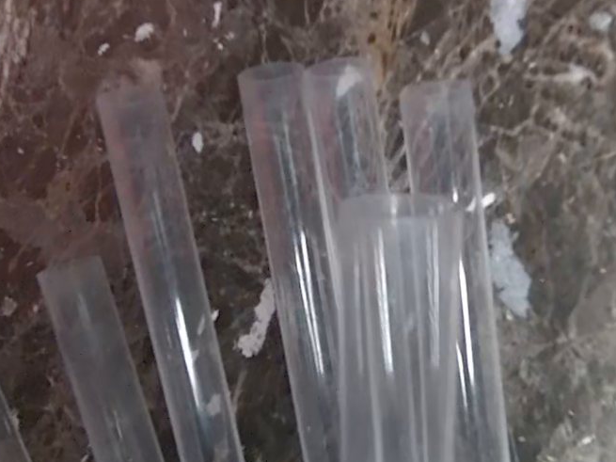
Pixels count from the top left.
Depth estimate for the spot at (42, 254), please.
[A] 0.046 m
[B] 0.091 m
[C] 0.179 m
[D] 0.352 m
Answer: C
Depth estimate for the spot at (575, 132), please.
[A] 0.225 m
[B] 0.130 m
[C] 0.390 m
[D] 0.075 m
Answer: B
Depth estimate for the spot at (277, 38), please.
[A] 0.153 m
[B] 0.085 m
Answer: A
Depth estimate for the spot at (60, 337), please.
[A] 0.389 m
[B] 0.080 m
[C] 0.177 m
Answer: C
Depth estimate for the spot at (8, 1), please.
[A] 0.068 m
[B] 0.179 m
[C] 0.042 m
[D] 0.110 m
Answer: B
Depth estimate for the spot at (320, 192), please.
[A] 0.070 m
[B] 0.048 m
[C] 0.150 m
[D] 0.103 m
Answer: C
